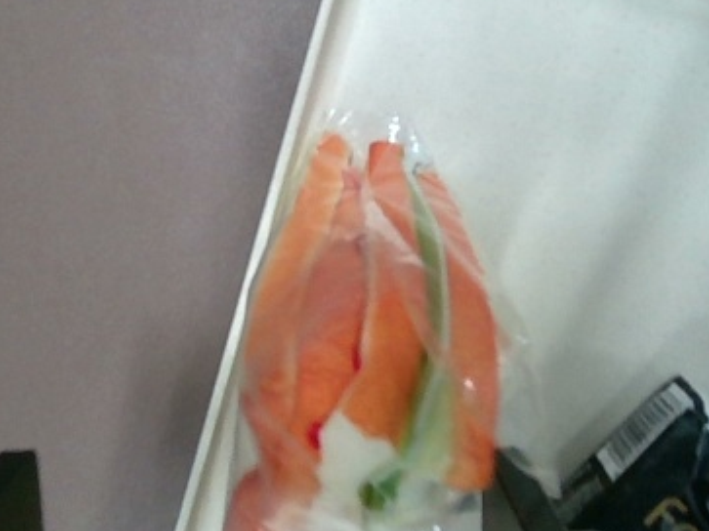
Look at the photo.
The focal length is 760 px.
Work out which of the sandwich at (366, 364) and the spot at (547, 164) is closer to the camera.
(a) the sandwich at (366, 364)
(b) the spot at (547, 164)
(a)
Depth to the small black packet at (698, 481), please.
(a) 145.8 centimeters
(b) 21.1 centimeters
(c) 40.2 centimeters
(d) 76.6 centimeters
(b)
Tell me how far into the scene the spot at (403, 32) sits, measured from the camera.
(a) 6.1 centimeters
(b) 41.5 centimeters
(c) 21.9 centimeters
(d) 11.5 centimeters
(c)
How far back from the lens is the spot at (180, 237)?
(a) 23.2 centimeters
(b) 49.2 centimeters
(a)
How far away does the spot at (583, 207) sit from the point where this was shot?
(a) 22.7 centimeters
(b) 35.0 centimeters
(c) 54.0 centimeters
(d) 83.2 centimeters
(a)
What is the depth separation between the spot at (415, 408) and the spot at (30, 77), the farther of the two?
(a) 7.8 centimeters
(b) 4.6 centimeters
(a)
